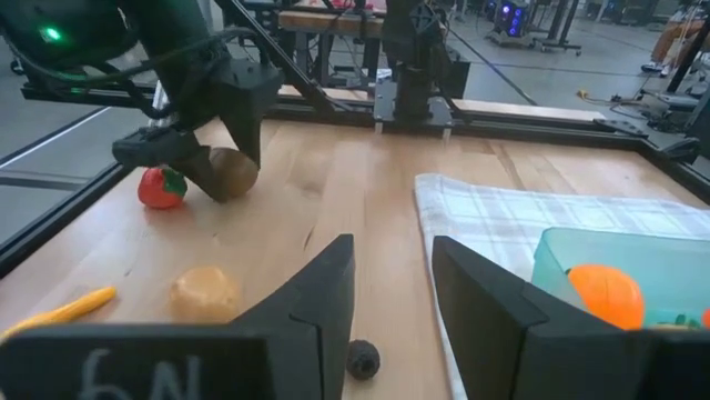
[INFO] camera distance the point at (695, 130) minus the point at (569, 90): -769 millimeters.
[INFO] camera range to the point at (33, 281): 281 millimeters.
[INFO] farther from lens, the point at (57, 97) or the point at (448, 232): The point at (57, 97).
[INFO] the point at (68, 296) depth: 272 millimeters.
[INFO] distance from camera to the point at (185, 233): 339 millimeters.
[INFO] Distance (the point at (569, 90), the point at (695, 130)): 1059 millimeters.
